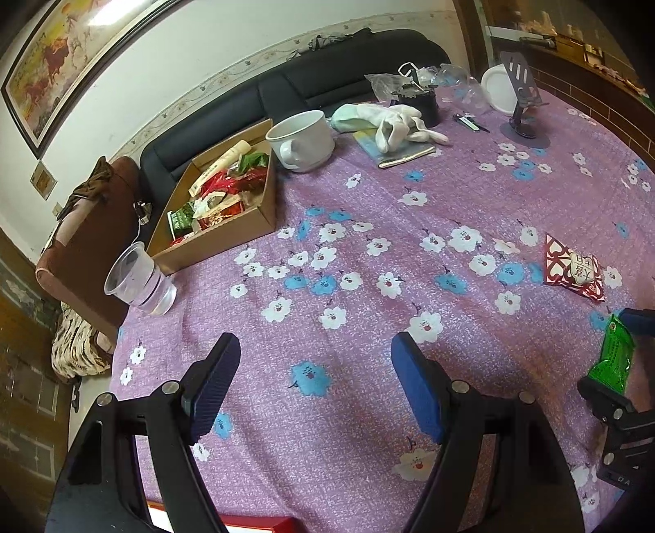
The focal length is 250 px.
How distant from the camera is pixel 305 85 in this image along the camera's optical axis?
97.3 cm

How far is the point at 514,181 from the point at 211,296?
0.341 metres

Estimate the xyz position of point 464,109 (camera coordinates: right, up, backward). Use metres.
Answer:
(0.237, 0.253, -0.291)

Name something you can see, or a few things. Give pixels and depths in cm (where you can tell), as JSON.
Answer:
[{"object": "black sofa", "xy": [327, 85], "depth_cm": 97.6}, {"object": "white mug", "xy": [305, 139], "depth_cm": 28.0}, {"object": "red-edged tray", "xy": [262, 524]}, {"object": "cardboard box", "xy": [229, 242], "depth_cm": 27.7}, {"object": "green packet", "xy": [614, 356]}, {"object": "bundled cloth", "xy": [392, 122], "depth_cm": 25.1}]

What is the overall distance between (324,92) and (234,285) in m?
1.151

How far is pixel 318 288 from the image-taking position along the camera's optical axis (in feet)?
0.664

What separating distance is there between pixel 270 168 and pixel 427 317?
25.2cm

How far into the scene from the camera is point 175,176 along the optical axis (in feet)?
3.836

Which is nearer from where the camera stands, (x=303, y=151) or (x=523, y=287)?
(x=523, y=287)

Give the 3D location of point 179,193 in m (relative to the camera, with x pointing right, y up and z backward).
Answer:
(-0.252, 0.139, -0.406)

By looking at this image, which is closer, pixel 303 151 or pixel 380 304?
pixel 380 304

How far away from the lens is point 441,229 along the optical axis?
0.604ft

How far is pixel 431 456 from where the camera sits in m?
0.104

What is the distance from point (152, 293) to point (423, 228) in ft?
0.944

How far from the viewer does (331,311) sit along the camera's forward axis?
186 mm

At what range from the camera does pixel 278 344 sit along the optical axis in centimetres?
18.5

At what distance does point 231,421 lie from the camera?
15.6 cm
